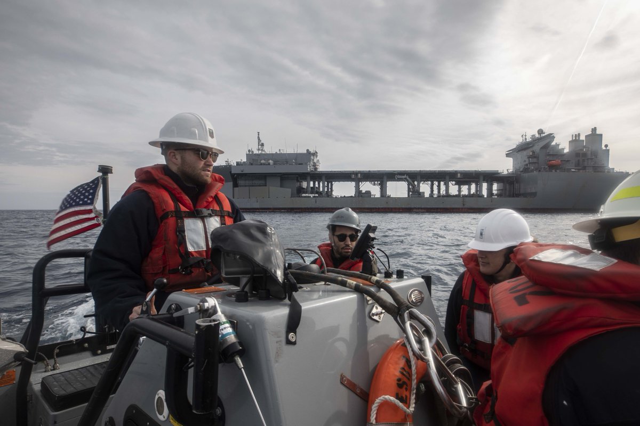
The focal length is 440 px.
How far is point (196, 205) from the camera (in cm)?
189.9
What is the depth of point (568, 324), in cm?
90.5
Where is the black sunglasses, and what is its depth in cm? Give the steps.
Location: (201, 153)
Endpoints: (175, 148), (217, 157)
Size in pixels = √((217 - 175)² + (157 - 148)²) = 43 px
Real size ≈ 18.2 cm
Depth = focal length × real size / size in pixels = 440 × 18.2 / 43 = 186.2 cm
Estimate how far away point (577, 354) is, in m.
0.88
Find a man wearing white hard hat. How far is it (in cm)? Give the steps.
Location: (162, 223)
Endpoints: (112, 325), (210, 124)
Size in pixels = √((210 - 112)² + (325 - 124)²) = 224 px
Real size ≈ 89.6 cm
Depth = focal length × real size / size in pixels = 440 × 89.6 / 224 = 176.0 cm
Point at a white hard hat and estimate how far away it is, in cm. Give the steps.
Location: (188, 132)
Endpoints: (160, 129), (215, 135)
Size in pixels = √((215 - 160)² + (135 - 129)²) = 55 px
Real size ≈ 23.5 cm
Depth = focal length × real size / size in pixels = 440 × 23.5 / 55 = 188.0 cm
